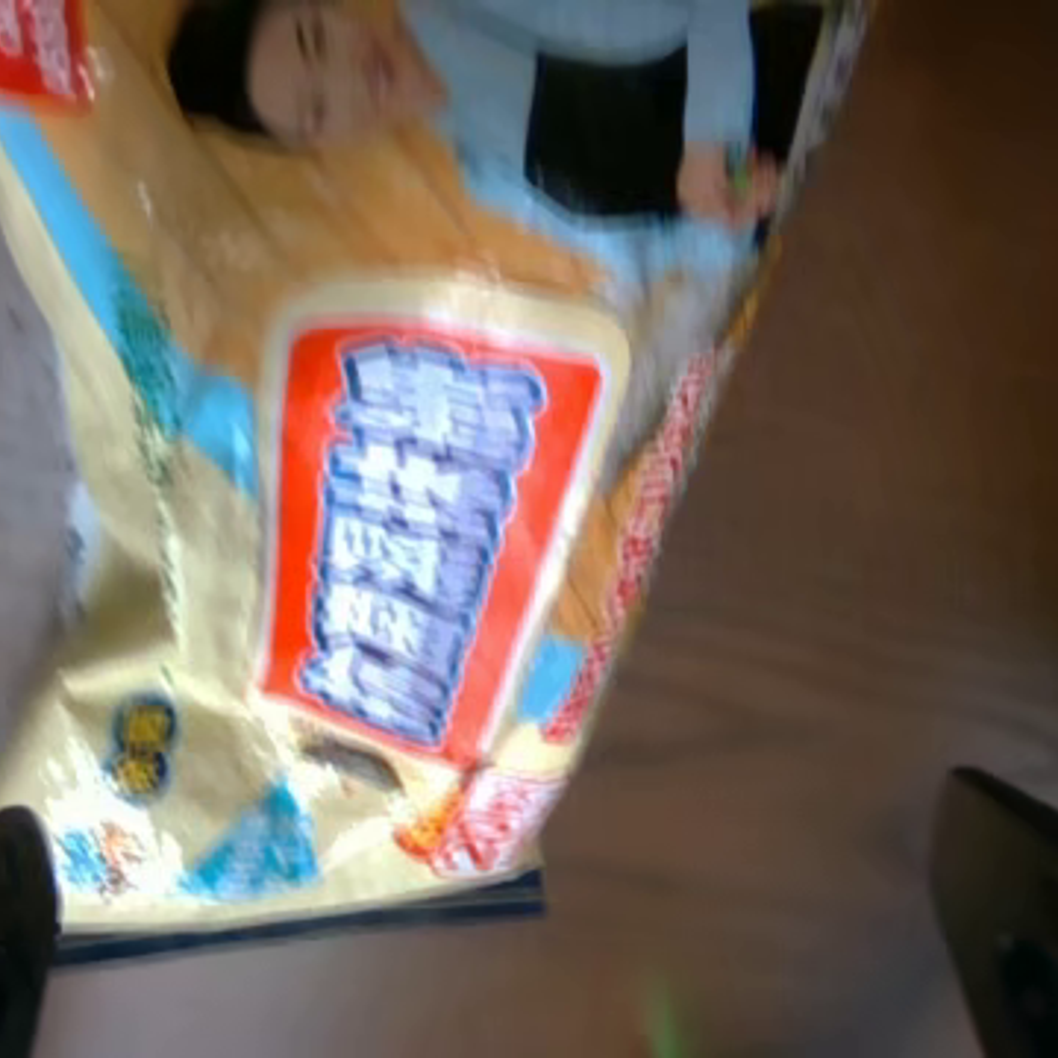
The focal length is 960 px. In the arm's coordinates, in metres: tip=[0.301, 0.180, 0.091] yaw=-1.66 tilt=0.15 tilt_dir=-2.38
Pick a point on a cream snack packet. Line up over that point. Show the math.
Cream snack packet: at (395, 218)
Spot straight below the gripper: (424, 548)
Error right in the image ≈ -0.003 m
Error up in the image ≈ 0.052 m
Image right, in the arm's axes = (cos(yaw), sin(yaw)) = (cos(-1.66), sin(-1.66)) = (-0.089, -0.996)
Image up, in the arm's axes = (-sin(yaw), cos(yaw)) = (0.996, -0.089)
Move = error right * image right + error up * image up = -0.003 * (-0.089, -0.996) + 0.052 * (0.996, -0.089) = (0.052, -0.002) m
Target = tip + move = (0.301, 0.180) + (0.052, -0.002) = (0.353, 0.178) m
Distance to move = sqrt(0.052^2 + (-0.002)^2) = 0.052 m
Already lined up (within 0.02 m)? 0.052 >= 0.02, so no
